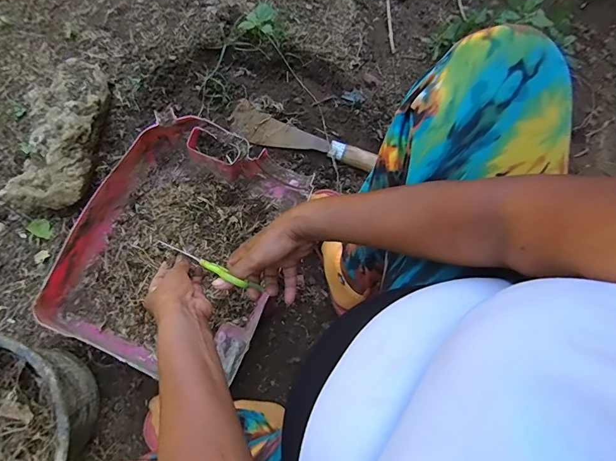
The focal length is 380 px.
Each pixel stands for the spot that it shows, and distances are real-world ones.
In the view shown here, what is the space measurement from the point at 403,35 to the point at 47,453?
0.99 m

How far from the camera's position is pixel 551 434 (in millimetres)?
182

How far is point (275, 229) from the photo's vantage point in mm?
448

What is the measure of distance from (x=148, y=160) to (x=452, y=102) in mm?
573

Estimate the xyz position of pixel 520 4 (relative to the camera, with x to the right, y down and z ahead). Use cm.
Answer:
(39.1, -41.8, 71.4)

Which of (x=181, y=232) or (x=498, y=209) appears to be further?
(x=181, y=232)

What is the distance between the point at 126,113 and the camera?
77.6cm

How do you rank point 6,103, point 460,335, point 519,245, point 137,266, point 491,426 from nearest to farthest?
1. point 491,426
2. point 460,335
3. point 519,245
4. point 137,266
5. point 6,103

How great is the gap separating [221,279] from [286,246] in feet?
0.29

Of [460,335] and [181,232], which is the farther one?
[181,232]

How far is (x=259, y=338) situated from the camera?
28.45 inches

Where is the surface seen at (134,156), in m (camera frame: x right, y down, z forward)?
(-0.328, -0.139, 0.700)

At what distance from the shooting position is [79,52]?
2.648ft

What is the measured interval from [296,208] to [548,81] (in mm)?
274

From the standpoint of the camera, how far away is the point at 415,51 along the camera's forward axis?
33.85 inches

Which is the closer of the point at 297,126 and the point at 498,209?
the point at 498,209

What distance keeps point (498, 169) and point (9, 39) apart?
40.58 inches

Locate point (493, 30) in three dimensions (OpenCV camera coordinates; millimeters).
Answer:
(179, -194, 374)

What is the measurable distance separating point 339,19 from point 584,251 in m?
0.79

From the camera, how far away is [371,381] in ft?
0.98

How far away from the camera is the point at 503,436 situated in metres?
0.19

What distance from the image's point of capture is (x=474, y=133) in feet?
1.25

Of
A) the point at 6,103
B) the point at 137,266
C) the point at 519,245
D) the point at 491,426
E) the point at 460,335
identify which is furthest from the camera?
the point at 6,103
